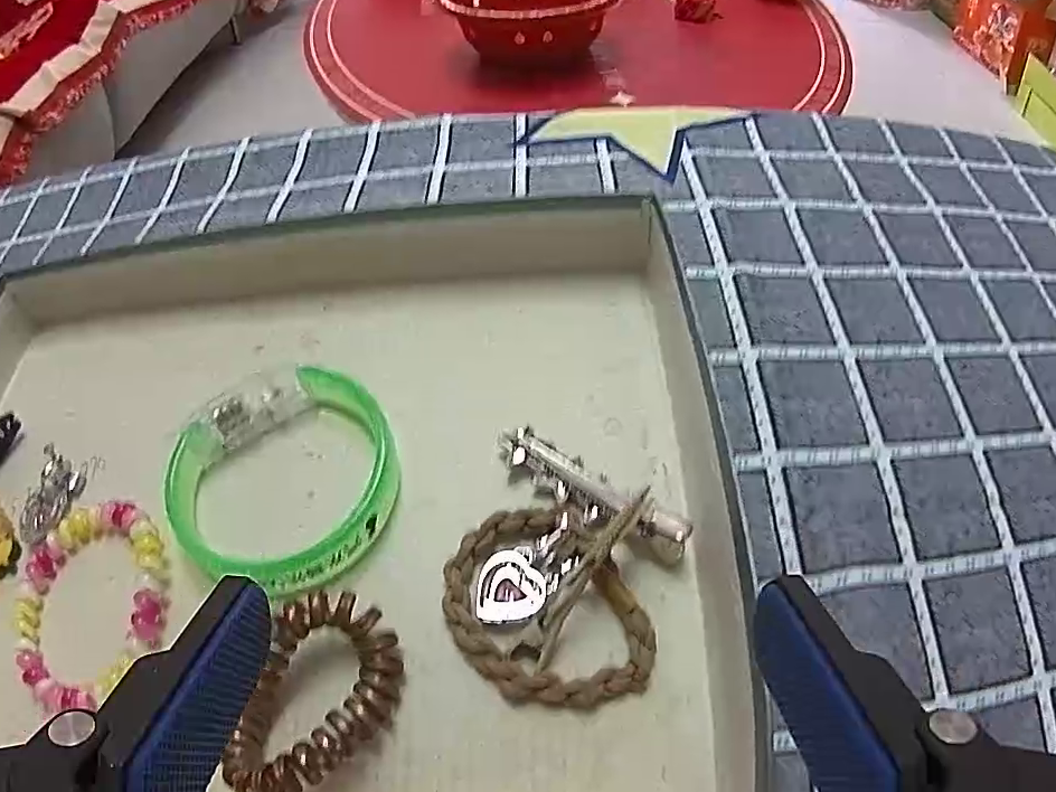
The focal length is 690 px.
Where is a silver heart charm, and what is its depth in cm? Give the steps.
Pixel: (505, 590)
Edges: (475, 616), (535, 567)
Size in pixels = √((535 − 475)² + (616 − 567)²) = 77 px
Physical size ≈ 2.1 cm
Depth = focal length × physical size ÷ size in pixels = 690 × 2.1 ÷ 77 = 18.8 cm
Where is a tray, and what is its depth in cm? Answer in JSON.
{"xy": [486, 322], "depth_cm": 24.4}
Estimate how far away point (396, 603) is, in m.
0.18
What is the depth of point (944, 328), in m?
0.23
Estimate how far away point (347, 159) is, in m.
0.33
